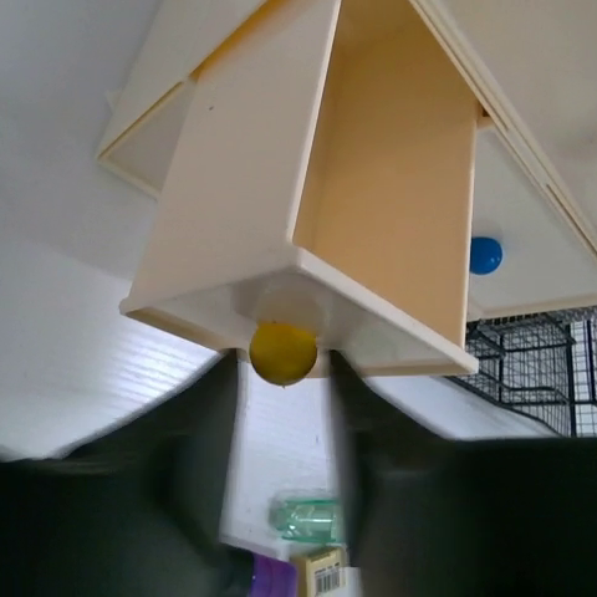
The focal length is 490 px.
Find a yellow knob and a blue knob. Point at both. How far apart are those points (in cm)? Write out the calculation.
Yellow knob: pixel (284, 351), depth ≈ 13.1 cm
Blue knob: pixel (485, 249), depth ≈ 23.0 cm
Gap in the image plane ≈ 10.0 cm
Depth gap = 23.0 - 13.1 = 9.9 cm
Distance = sqrt(gap in the image plane^2 + depth gap^2) = sqrt(10.0^2 + 9.9^2) = 14.1 cm
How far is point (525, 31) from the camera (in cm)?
13.5
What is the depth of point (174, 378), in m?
0.240
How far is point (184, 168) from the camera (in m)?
0.148
